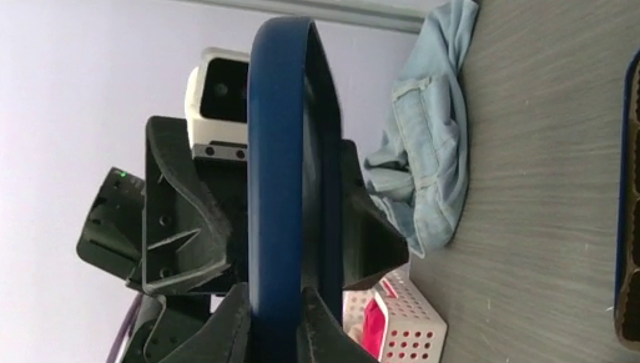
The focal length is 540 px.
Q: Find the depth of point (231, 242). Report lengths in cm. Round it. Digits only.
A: 23
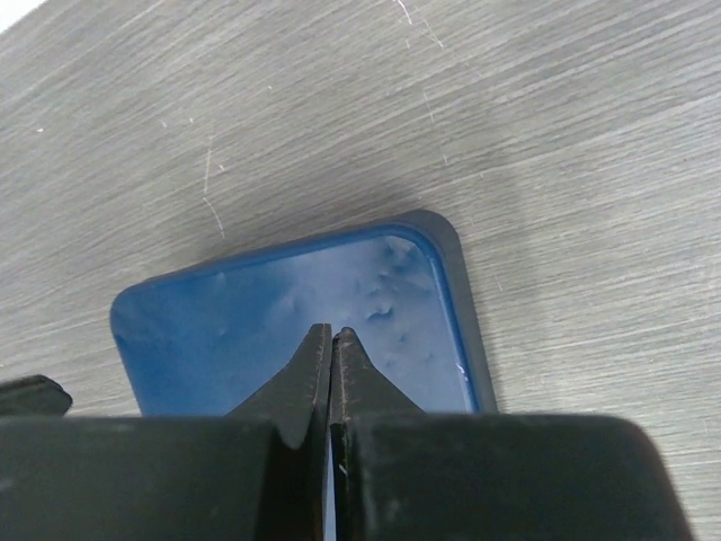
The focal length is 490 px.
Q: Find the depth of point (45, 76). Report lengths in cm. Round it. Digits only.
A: 33
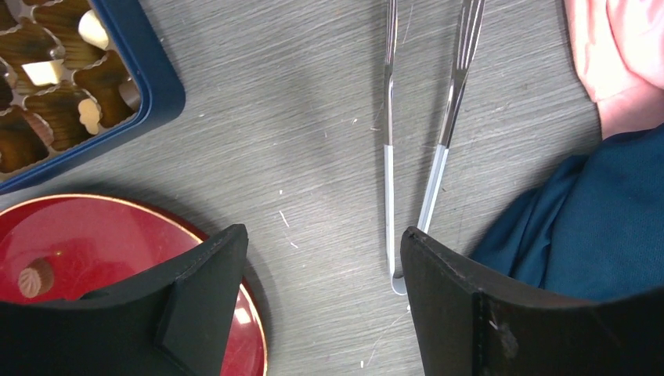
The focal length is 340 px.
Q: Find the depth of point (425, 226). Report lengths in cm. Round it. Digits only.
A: 30
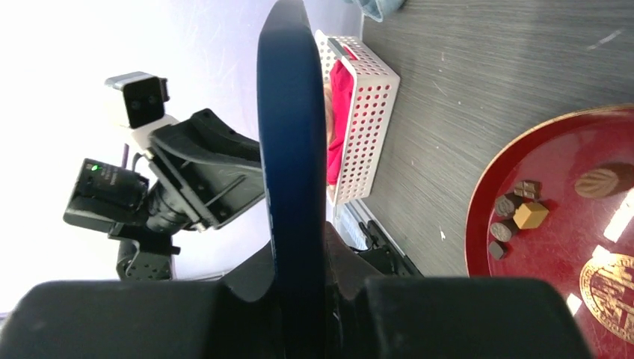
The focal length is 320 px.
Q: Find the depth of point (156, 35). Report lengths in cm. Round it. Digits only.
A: 58
